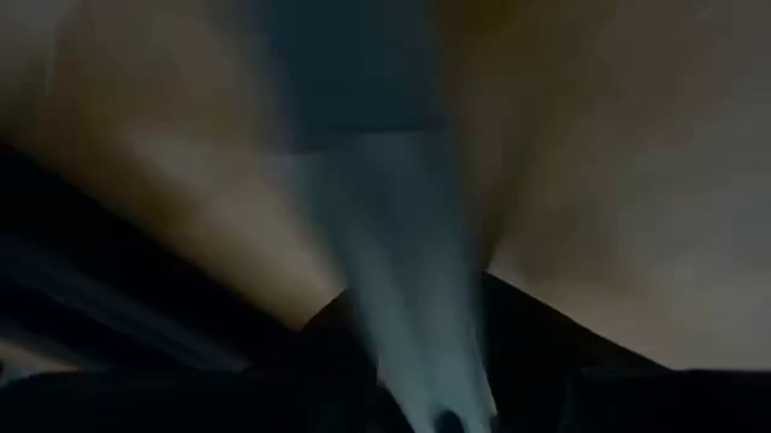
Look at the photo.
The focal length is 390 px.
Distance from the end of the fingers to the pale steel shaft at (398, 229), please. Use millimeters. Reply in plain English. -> Straight-line range from the fingertips to the pale steel shaft at (398, 229): 20 mm.
